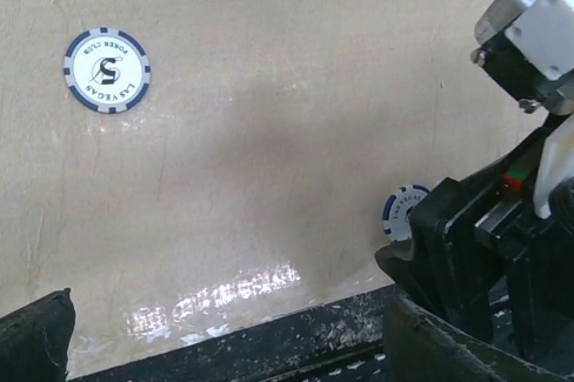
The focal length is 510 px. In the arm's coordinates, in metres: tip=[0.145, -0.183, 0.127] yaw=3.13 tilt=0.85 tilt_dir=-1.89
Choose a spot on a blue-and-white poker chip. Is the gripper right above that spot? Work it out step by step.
Blue-and-white poker chip: pixel (107, 69)
Going straight down, the gripper lands at: (162, 256)
Gap right in the image: about -0.027 m
Gap up in the image: about 0.091 m
Image right, in the arm's axes = (cos(yaw), sin(yaw)) = (cos(3.13), sin(3.13)) = (-1.000, 0.012)
Image up, in the arm's axes = (-sin(yaw), cos(yaw)) = (-0.012, -1.000)
Move = gap right * image right + gap up * image up = -0.027 * (-1.000, 0.012) + 0.091 * (-0.012, -1.000) = (0.026, -0.091) m
Target = tip + move = (0.145, -0.183) + (0.026, -0.091) = (0.171, -0.274) m
Distance to move = sqrt(0.026^2 + (-0.091)^2) = 0.095 m
Lined up (within 0.02 m)? 0.095 >= 0.02, so no
